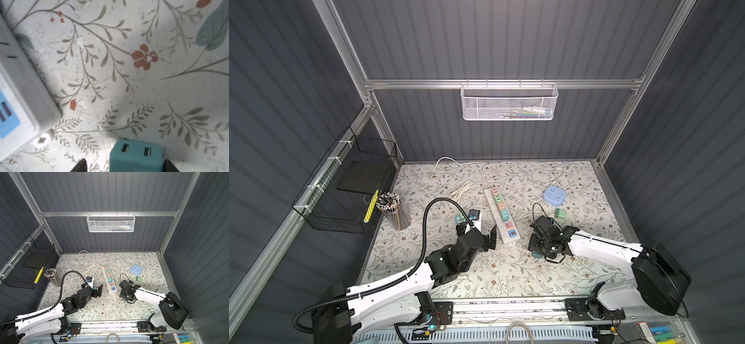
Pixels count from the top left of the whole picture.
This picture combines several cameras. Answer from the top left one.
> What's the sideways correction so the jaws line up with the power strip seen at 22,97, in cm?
For the power strip seen at 22,97: 8.2 cm left.
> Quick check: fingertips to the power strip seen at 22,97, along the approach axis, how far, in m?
Estimated 0.026 m.
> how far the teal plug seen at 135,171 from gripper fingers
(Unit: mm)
It measures 13 mm.
